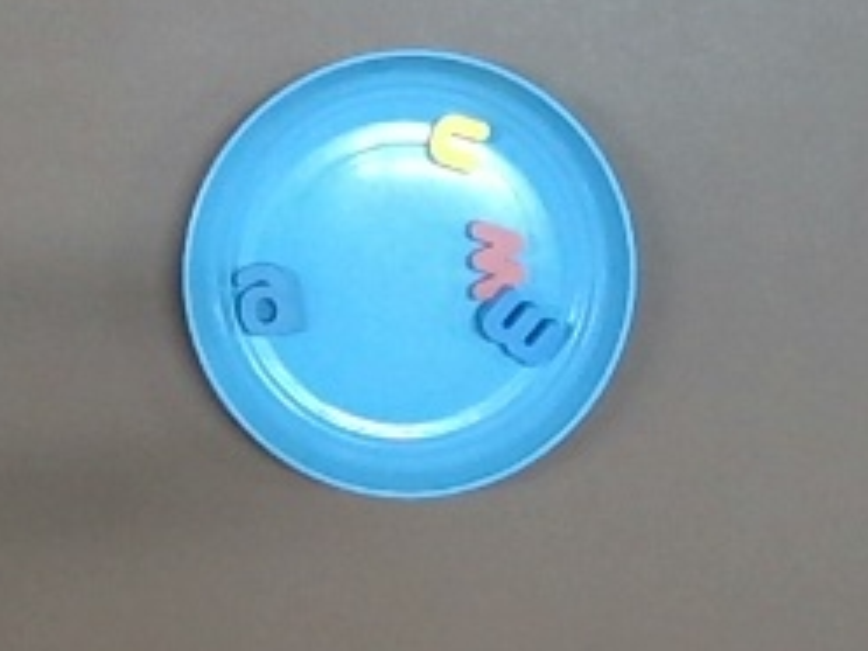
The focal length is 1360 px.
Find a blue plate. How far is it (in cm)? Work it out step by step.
Pixel: (407, 281)
Opposite edges: (183, 274), (635, 274)
Apparent size = 635 - 183 = 452 px
Real size: about 19.8 cm
Distance = focal length * real size / apparent size = 1360 * 19.8 / 452 = 59.6 cm
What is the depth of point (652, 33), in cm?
60.1
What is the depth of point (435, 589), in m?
0.634
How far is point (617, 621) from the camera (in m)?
0.636
